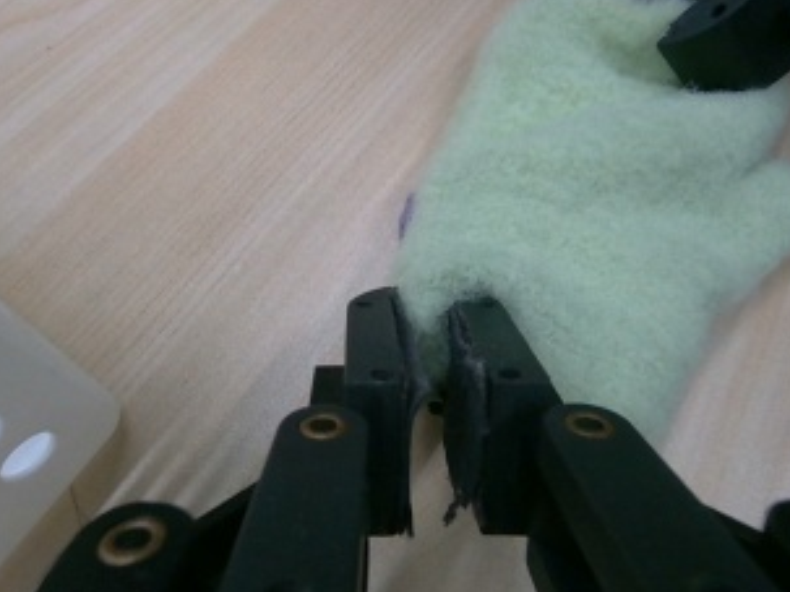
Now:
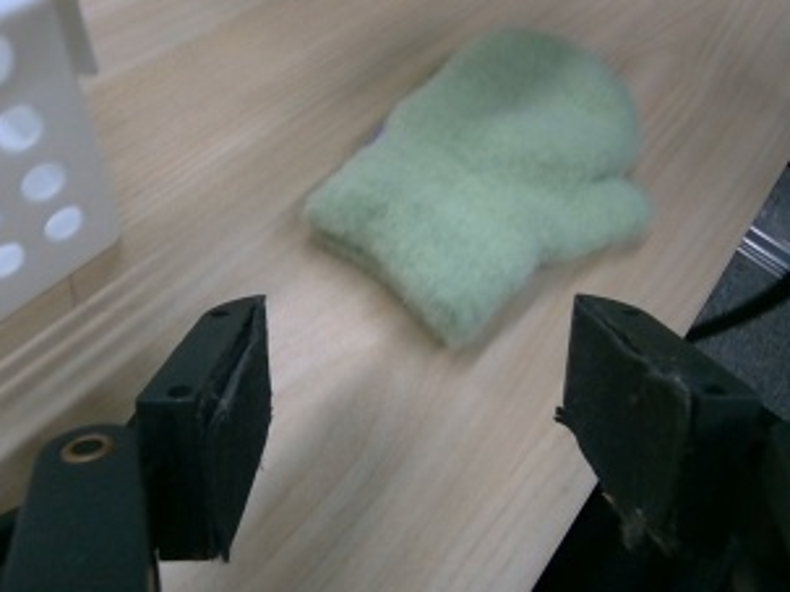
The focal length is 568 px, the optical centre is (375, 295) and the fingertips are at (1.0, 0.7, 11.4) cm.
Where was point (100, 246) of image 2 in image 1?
[98, 441]
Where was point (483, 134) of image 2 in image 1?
[569, 153]
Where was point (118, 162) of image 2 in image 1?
[107, 299]
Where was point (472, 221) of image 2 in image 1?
[597, 284]
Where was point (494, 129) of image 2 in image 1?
[584, 140]
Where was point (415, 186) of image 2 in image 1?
[495, 257]
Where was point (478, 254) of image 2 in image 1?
[619, 332]
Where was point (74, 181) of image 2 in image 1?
[16, 417]
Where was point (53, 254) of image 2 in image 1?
[29, 487]
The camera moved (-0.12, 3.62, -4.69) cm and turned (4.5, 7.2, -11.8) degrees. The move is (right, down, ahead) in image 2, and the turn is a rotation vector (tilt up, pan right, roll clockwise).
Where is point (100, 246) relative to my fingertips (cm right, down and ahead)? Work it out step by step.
Match in image 1: (98, 441)
Lens distortion: small
Corrected for the turn = (98, 441) rotated by (-4.5, -7.2, 11.8) degrees = (-36, 429)
Disparity in y = 429 - 246 = 183 px
Pixels from centre = 429 - 295 = 134 px
Depth = (focal length · move down - pixels from centre · move ahead) / disparity = (568 · 3.62 - 134 · (-4.69)) / 183 = (2056.16 - (-628.46)) / 183 = 2684.62 / 183 = 14.7 cm
Right of the camera = (x - centre x) · depth / focal length = (100 - 375) · 14.7 / 568 = -7.1 cm
Down from the camera = (y - centre y) · depth / focal length = (246 - 295) · 14.7 / 568 = -1.3 cm
From the fingertips = (right, down, depth) - fingertips = (-7.1, -1.3, 14.7) - (1.0, 0.7, 11.4) = (-8.1, -2.0, 3.3) cm
Is that point where the fingertips would close? no
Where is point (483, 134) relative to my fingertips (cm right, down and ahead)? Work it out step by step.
Match in image 1: (569, 153)
Lens distortion: small
Corrected for the turn = (569, 153) rotated by (-4.5, -7.2, 11.8) degrees = (510, 237)
Disparity in y = 237 - 134 = 103 px
Pixels from centre = 237 - 295 = -58 px
Depth = (focal length · move down - pixels from centre · move ahead) / disparity = (568 · 3.62 - (-58) · (-4.69)) / 103 = (2056.16 - 272.02) / 103 = 1784.14 / 103 = 17.3 cm
Right of the camera = (x - centre x) · depth / focal length = (483 - 375) · 17.3 / 568 = 3.3 cm
Down from the camera = (y - centre y) · depth / focal length = (134 - 295) · 17.3 / 568 = -4.9 cm
From the fingertips = (right, down, depth) - fingertips = (3.3, -4.9, 17.3) - (1.0, 0.7, 11.4) = (2.3, -5.6, 5.9) cm
Is that point where the fingertips would close? no
